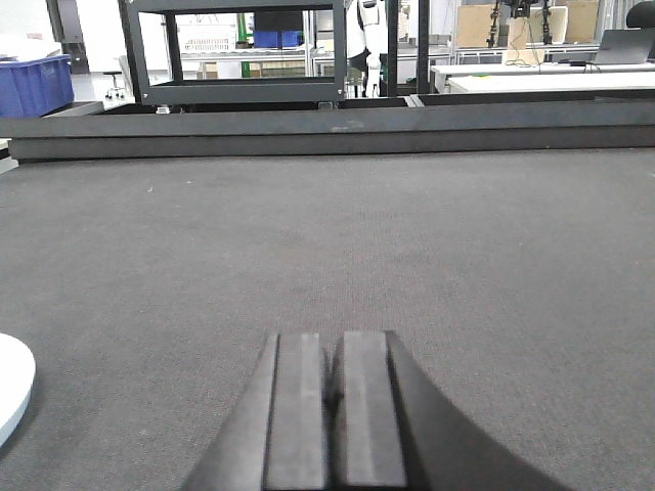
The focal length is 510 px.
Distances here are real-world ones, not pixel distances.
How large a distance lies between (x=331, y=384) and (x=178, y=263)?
1.592 ft

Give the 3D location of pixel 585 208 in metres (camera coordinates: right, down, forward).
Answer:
(0.328, -0.027, 0.646)

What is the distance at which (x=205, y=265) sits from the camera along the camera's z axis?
545 mm

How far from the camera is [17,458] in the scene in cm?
30.3

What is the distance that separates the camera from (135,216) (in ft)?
2.278

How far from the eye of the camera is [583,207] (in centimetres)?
65.1

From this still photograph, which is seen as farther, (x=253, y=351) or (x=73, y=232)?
(x=73, y=232)

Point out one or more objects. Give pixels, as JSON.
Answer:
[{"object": "black rack", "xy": [247, 52]}]

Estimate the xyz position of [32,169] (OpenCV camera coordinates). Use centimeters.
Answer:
(-56.6, -11.5, 98.5)

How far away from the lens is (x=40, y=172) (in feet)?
3.170

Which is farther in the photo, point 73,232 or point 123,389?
point 73,232

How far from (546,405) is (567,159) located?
673 mm

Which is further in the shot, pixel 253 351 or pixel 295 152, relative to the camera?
pixel 295 152

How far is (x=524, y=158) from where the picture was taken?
90.8 centimetres

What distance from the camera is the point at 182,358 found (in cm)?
39.1

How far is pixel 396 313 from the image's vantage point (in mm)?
436

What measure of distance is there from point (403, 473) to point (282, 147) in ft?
3.072

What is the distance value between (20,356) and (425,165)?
703 millimetres
